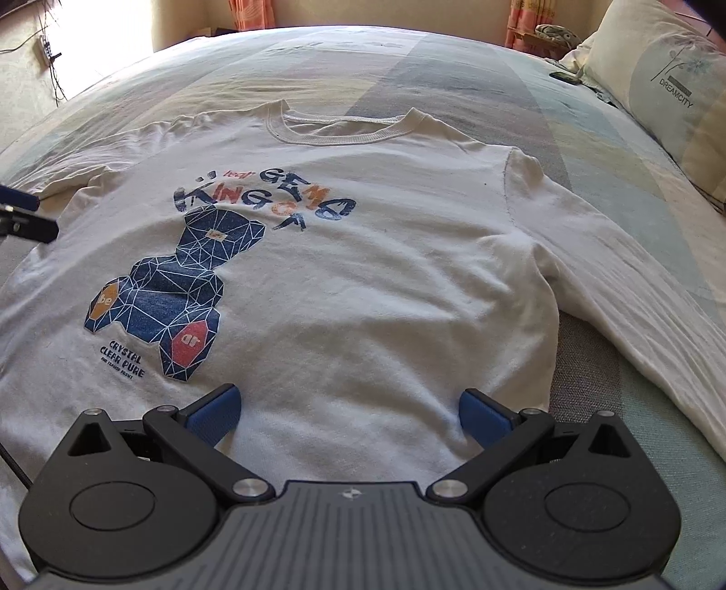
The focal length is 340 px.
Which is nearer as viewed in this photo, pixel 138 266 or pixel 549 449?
pixel 549 449

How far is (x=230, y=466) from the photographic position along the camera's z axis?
2.48 inches

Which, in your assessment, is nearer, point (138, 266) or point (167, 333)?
point (167, 333)

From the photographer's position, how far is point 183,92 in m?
0.434

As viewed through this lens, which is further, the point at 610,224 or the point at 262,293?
the point at 610,224

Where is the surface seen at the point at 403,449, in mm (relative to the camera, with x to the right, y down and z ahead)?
(22, 57, 133)

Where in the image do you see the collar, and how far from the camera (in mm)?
(345, 130), 296 mm

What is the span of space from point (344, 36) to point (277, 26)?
1706 mm

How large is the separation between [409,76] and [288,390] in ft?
1.670

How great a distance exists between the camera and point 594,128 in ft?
1.238

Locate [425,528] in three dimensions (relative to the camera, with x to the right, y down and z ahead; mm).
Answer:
(12, 35, 46)

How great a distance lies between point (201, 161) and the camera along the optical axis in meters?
0.278

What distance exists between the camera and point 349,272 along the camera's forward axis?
18.6cm

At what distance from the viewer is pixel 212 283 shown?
185mm

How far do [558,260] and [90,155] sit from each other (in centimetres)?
52.8

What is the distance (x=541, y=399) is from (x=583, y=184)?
25.4 centimetres

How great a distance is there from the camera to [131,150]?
311 millimetres

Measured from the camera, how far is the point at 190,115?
1.190 feet

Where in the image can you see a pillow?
(671, 91)
